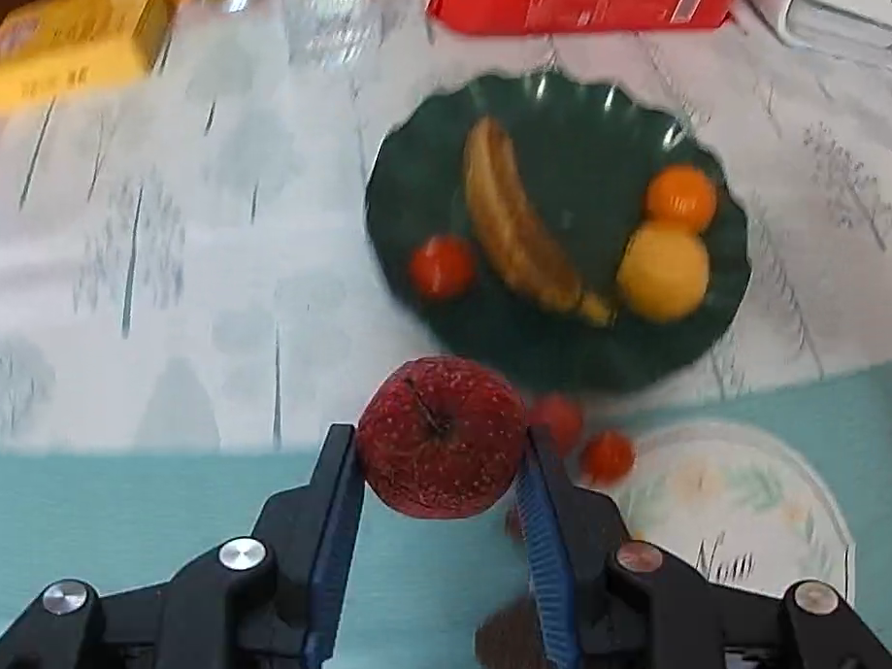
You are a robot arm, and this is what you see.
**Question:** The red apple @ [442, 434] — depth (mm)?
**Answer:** 105 mm

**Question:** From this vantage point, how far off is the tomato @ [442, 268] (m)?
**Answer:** 0.321 m

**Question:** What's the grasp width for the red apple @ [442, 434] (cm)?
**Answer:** 3.1 cm

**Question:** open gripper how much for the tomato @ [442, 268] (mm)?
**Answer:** 36 mm

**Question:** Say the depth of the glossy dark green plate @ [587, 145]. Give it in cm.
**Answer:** 39.8 cm

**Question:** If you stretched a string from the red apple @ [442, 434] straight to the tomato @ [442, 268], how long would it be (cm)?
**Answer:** 22.0 cm

